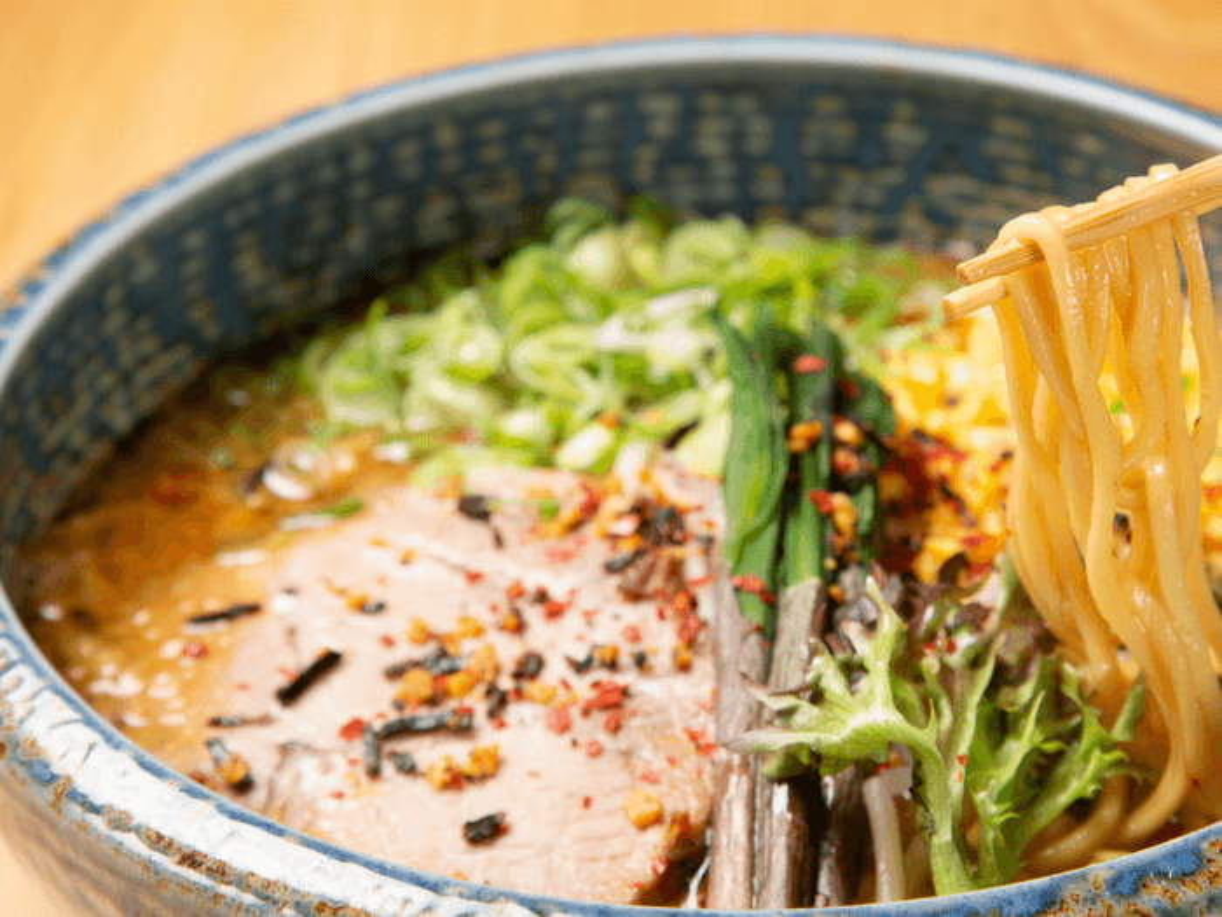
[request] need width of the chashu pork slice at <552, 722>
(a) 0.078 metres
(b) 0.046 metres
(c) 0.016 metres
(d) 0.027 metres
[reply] (a) 0.078 metres
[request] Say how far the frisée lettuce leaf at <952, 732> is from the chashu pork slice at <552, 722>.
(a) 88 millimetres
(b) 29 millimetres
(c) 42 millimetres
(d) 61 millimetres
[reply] (d) 61 millimetres
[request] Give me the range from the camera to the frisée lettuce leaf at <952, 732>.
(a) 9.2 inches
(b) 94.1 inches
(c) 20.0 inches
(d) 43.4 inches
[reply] (a) 9.2 inches
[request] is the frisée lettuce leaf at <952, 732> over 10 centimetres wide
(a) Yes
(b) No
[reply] (b) No
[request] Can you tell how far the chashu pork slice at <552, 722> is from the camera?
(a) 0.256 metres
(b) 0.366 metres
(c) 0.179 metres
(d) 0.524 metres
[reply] (a) 0.256 metres
